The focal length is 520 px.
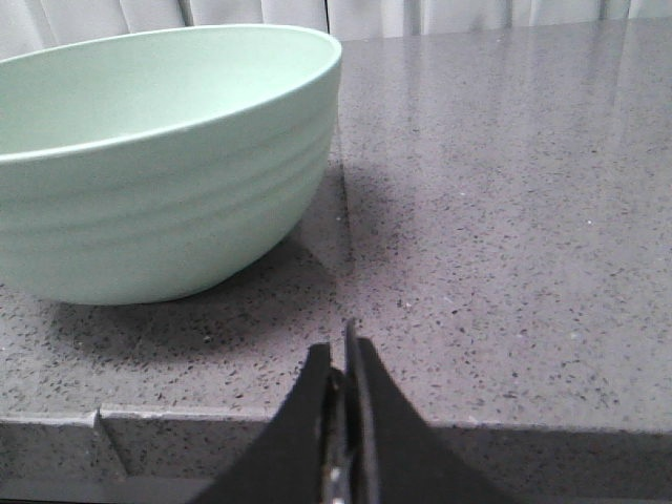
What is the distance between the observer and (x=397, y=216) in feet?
0.958

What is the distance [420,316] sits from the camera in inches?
8.60

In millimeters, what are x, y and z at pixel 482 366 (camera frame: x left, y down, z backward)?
(-55, 47, -191)

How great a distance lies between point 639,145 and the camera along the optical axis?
0.340 m

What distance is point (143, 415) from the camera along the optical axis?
188 mm

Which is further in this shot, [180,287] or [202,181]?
[180,287]

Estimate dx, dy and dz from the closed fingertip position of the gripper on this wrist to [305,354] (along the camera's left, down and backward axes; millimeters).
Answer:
(14, 14, -89)

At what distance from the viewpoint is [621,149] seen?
0.337m

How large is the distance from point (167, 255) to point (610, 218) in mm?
219

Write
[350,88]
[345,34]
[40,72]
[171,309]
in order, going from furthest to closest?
[345,34] > [350,88] > [40,72] > [171,309]

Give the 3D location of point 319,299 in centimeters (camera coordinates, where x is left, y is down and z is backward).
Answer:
(0.6, 2.7, -23.4)

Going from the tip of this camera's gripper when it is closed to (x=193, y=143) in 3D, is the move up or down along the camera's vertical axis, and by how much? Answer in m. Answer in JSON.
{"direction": "up", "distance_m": 0.061}

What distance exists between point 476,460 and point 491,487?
4.92 inches

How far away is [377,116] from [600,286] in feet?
0.869

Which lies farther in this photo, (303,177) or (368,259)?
(368,259)

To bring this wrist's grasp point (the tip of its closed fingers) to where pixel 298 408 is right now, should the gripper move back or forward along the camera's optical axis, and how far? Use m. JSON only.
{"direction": "back", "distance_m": 0.032}

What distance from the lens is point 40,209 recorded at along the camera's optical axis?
0.517ft

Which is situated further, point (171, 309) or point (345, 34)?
point (345, 34)

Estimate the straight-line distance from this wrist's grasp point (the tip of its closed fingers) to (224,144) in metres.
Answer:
0.088

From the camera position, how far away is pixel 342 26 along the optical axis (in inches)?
28.03

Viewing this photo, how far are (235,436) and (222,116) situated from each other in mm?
111

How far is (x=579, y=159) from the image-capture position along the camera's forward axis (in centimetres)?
33.1

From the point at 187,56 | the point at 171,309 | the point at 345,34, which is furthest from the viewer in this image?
the point at 345,34

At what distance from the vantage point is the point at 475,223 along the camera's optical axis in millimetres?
277

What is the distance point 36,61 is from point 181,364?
19.4cm

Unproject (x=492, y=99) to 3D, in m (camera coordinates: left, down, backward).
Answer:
(-0.138, -0.121, -0.449)

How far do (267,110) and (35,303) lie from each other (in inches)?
6.58
